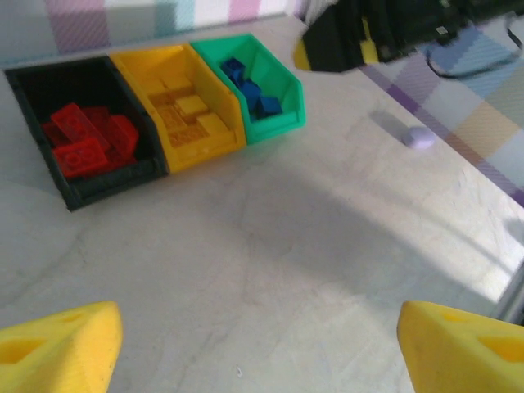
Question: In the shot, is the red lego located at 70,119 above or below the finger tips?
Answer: above

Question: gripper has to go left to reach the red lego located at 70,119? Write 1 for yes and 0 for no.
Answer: 1

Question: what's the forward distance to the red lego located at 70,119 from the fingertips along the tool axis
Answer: 31.9 cm

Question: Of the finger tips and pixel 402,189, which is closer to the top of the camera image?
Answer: pixel 402,189

